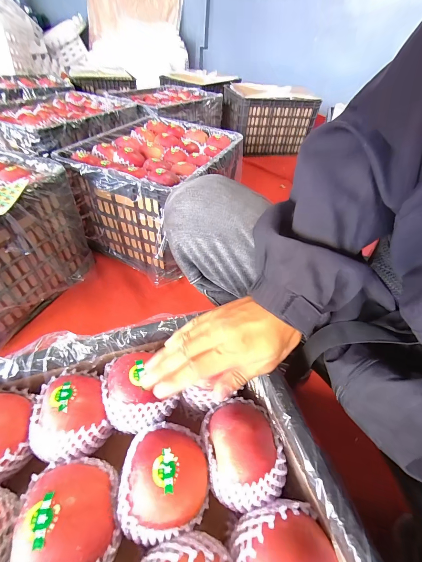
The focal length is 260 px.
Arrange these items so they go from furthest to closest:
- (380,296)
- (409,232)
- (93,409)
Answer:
(380,296)
(93,409)
(409,232)

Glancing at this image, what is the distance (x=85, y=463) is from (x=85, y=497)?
0.117ft

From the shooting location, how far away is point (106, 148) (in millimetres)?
757

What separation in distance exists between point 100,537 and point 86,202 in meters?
0.71

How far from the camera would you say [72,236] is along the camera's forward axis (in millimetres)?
700

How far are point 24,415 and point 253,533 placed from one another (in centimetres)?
24.5

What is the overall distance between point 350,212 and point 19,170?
0.73 m

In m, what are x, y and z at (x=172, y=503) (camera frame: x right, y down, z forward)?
(-0.033, 0.192, 0.223)

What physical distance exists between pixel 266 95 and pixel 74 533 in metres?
1.92

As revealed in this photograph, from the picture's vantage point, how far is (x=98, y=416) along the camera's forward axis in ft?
0.88

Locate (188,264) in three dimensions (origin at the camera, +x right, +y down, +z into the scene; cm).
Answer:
(-2.9, -2.1, 33.4)

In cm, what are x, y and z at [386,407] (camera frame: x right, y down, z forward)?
(16.1, 11.6, 23.8)

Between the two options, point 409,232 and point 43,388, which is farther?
point 43,388

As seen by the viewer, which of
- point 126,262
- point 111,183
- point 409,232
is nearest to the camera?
point 409,232

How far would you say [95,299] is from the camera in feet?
2.42

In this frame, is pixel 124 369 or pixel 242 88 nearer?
pixel 124 369

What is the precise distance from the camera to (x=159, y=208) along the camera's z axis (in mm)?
639

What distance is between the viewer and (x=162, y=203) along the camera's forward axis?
625 millimetres

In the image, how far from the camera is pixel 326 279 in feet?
0.81

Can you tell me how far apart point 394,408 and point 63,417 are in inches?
12.22

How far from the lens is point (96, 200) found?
2.276ft

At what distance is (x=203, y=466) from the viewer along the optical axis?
9.89 inches

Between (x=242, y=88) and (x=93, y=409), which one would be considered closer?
(x=93, y=409)
